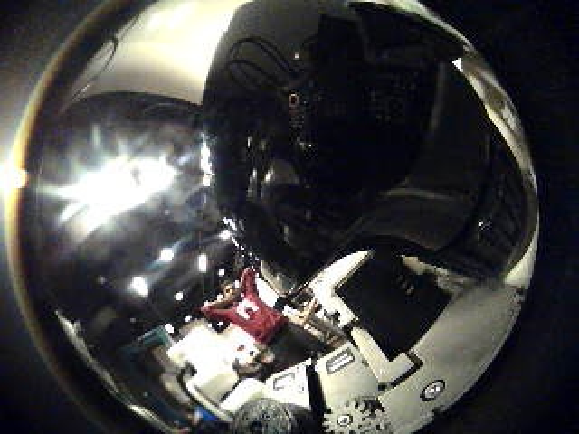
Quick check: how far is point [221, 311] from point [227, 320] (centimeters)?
approx 10.1 cm
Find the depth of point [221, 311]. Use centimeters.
That's 101.9 cm.
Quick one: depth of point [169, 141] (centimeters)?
Roughly 191.1 cm from the viewpoint.
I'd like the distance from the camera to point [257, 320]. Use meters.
Roughly 0.992 m from the viewpoint.
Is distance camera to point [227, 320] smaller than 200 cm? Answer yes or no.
Yes.
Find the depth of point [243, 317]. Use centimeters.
It's about 100.5 cm away.
